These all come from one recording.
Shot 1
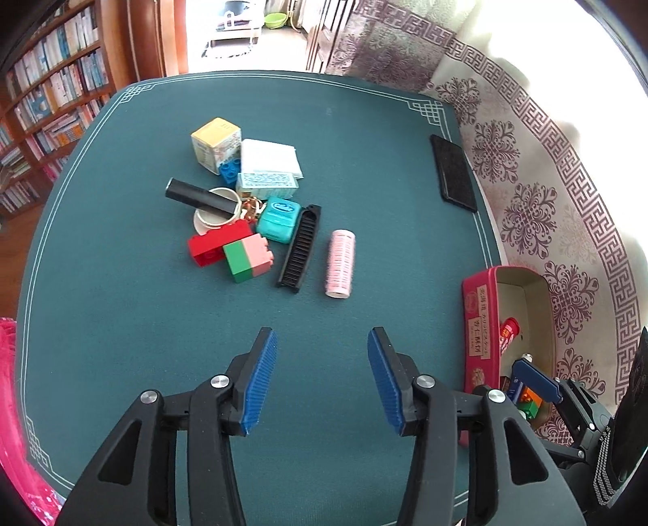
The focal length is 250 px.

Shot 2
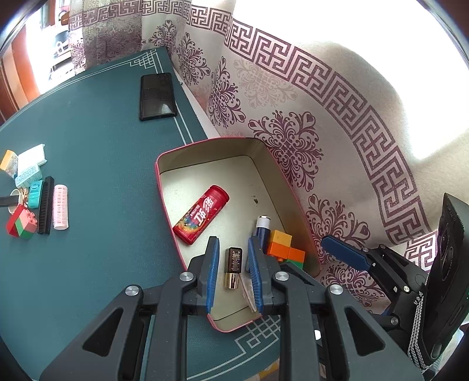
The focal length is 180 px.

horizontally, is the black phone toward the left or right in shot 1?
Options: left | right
right
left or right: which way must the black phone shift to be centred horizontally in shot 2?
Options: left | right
right
